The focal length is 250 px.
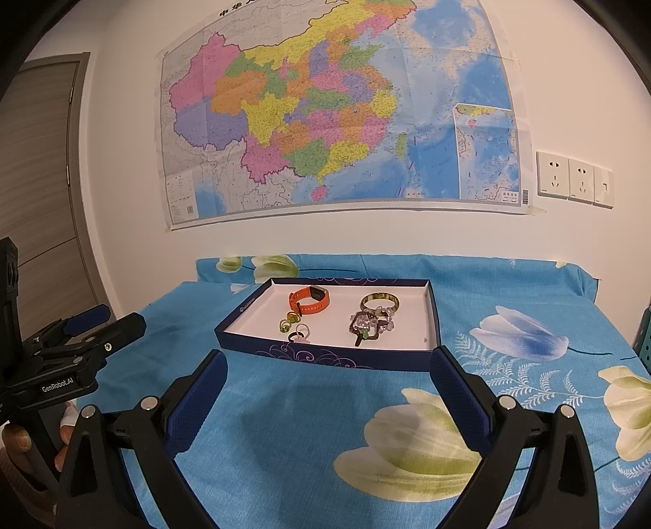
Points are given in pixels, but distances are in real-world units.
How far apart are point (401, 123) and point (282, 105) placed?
249 mm

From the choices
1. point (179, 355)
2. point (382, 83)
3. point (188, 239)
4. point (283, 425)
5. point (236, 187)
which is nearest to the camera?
point (283, 425)

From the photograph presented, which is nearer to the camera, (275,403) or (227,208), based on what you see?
(275,403)

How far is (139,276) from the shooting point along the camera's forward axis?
33.14 inches

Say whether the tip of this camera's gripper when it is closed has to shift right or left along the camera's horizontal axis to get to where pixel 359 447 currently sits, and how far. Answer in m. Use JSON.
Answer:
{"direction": "right", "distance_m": 0.028}

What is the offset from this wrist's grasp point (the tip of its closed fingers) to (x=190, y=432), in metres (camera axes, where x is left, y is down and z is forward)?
(0.049, 0.016, -0.063)

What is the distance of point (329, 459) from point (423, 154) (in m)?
0.480

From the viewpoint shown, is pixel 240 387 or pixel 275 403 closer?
pixel 275 403

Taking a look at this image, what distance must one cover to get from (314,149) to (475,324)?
1.408 feet

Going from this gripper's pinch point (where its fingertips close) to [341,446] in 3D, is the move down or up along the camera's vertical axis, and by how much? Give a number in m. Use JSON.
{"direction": "down", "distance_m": 0.110}

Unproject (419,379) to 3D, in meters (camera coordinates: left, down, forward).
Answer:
(-0.102, 0.107, 0.247)

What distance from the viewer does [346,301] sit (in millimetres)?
421

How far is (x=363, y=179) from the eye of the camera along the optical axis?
1.482 ft

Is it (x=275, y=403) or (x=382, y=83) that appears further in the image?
(x=382, y=83)

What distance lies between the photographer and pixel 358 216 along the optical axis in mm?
486

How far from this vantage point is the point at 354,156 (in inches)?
17.18

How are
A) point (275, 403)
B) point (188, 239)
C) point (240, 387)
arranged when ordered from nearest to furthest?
point (275, 403) → point (240, 387) → point (188, 239)

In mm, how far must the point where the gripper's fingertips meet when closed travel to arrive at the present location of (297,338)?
217

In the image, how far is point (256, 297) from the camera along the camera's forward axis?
17.21 inches

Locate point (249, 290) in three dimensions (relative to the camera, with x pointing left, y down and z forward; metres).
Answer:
(0.162, 0.018, 0.502)

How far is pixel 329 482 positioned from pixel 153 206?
2.884ft

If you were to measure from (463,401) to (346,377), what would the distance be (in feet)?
0.682

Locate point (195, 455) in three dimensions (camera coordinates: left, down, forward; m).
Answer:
(0.127, 0.168, 0.173)

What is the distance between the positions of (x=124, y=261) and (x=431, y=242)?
118.9cm

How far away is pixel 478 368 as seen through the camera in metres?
0.240

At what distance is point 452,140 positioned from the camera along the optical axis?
0.366 meters

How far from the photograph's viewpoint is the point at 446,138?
36.8 cm
